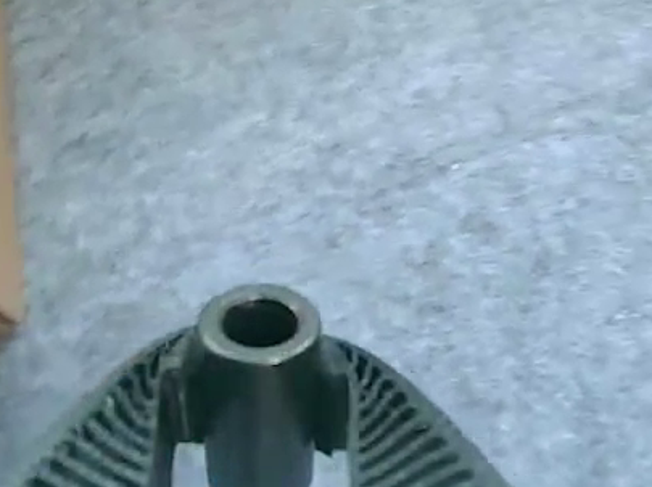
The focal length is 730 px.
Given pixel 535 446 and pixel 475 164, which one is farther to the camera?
pixel 475 164

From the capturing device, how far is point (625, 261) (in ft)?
0.659

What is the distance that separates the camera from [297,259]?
8.63 inches

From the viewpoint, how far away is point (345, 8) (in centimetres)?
26.0

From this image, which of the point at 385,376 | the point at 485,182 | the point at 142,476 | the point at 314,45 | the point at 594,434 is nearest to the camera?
the point at 142,476

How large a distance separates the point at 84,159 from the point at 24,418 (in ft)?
0.288

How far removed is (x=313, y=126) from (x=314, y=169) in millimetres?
17

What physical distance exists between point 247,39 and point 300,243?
8.7 cm

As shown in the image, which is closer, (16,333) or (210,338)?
(210,338)

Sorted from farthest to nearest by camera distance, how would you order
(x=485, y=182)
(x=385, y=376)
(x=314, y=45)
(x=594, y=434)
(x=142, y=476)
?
1. (x=314, y=45)
2. (x=485, y=182)
3. (x=594, y=434)
4. (x=385, y=376)
5. (x=142, y=476)

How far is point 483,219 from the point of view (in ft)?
0.704

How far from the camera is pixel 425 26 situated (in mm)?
250

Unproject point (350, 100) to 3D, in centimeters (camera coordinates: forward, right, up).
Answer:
(24.1, 0.8, 4.8)

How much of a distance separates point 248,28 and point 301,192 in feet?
0.245

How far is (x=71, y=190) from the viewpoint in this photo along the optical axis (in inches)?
9.71

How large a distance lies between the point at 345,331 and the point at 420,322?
0.070 ft

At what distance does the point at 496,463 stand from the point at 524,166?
8.7 cm

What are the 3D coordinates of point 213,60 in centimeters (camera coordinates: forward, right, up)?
(26.1, -4.0, 6.6)

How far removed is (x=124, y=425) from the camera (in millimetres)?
101

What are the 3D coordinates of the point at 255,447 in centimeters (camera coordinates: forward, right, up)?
(11.6, -1.1, -3.2)

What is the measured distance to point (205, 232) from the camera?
0.229 meters

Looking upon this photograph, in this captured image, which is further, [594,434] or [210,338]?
[594,434]

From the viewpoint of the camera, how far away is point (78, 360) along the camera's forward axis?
21.7cm
